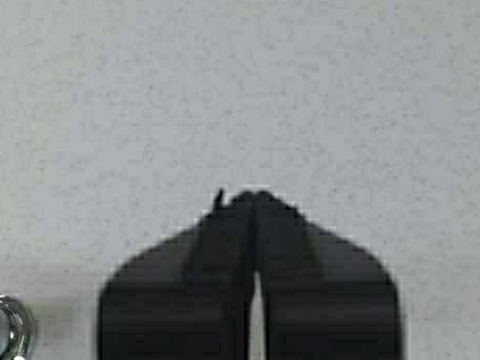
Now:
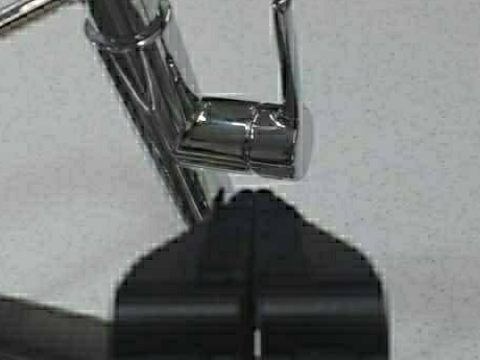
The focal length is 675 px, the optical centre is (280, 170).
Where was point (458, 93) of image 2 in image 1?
[259, 55]
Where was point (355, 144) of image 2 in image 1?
[134, 134]
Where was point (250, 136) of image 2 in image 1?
out of view
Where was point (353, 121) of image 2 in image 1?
[131, 103]
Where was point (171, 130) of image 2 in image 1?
out of view
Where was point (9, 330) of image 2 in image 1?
out of view
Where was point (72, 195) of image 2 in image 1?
out of view
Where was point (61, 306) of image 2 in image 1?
out of view
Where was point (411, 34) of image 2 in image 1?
out of view
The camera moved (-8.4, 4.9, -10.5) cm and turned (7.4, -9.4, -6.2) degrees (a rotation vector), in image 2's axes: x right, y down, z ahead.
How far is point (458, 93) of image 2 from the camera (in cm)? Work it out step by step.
Same point in image 1: (259, 55)
Lens distortion: small
Without the rotation = (259, 55) rotated by (-7.4, 9.4, 6.2) degrees = (378, 147)
Disparity in x = 378 - 458 = -80 px
Pixels from centre = 378 - 280 = 98 px
Depth = (focal length * move right - pixels from centre * move ahead) / disparity = (675 * (-8.4) - 98 * (-10.5)) / (-80) = (-5670 - (-1029)) / (-80) = -4641 / (-80) = 58.0 cm
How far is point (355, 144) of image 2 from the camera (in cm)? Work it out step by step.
Same point in image 1: (134, 134)
Lens distortion: small
Without the rotation = (134, 134) rotated by (-7.4, 9.4, 6.2) degrees = (247, 212)
Disparity in x = 247 - 355 = -108 px
Pixels from centre = 247 - 280 = -33 px
Depth = (focal length * move right - pixels from centre * move ahead) / disparity = (675 * (-8.4) - (-33) * (-10.5)) / (-108) = (-5670 - 346.5) / (-108) = -6016.5 / (-108) = 55.7 cm
